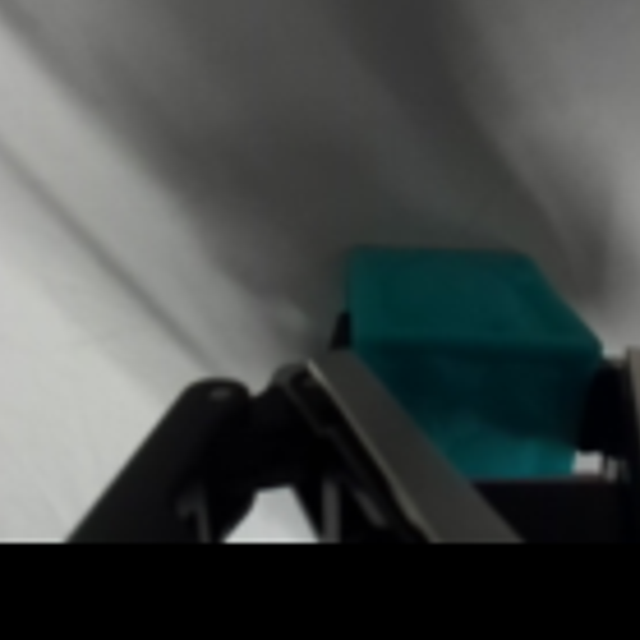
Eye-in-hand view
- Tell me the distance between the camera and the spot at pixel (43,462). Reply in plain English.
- 204 millimeters.
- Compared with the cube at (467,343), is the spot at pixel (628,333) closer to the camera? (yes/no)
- No
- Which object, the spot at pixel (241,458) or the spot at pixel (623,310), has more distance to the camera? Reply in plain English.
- the spot at pixel (623,310)
